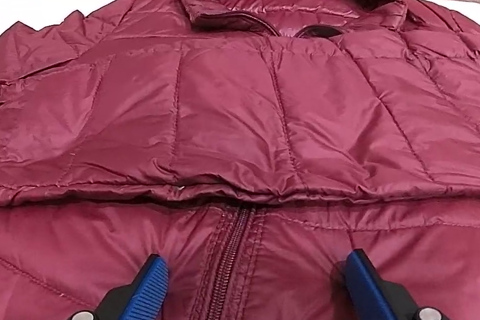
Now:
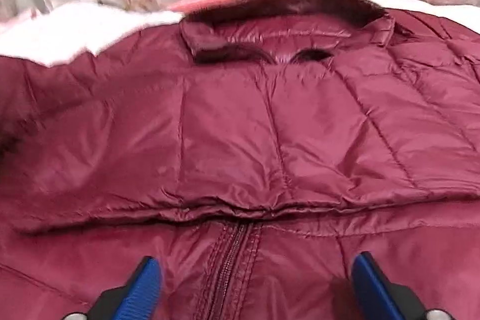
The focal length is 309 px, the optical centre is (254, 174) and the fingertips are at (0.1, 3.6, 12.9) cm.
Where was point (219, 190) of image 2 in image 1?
[221, 167]
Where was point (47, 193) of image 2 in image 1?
[23, 160]
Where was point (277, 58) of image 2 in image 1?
[281, 32]
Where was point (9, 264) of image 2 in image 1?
out of view
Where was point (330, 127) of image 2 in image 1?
[341, 107]
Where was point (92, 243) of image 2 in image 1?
[71, 221]
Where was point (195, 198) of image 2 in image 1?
[192, 175]
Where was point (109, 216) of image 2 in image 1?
[92, 190]
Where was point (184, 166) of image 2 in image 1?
[180, 138]
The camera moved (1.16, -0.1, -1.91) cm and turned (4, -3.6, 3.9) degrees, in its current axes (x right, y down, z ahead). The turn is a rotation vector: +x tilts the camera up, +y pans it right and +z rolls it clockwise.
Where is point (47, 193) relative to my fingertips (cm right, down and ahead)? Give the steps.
In image 1: (23, 160)
Lens distortion: too large to triangulate
Depth by eye ~ 18.2 cm
Right of the camera ~ -14.6 cm
Down from the camera ~ 1.3 cm
From the fingertips = (right, down, depth) - fingertips = (-14.6, 1.3, 18.2) - (0.1, 3.6, 12.9) = (-14.7, -2.3, 5.3) cm
Between the fingers? no
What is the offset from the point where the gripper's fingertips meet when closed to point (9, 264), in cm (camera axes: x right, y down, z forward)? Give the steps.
In image 1: out of view, so can't triangulate
Depth by eye ~ 13.5 cm
Right of the camera ~ -14.7 cm
Down from the camera ~ 5.4 cm
From the fingertips = (right, down, depth) - fingertips = (-14.7, 5.4, 13.5) - (0.1, 3.6, 12.9) = (-14.8, 1.8, 0.6) cm
Between the fingers? no
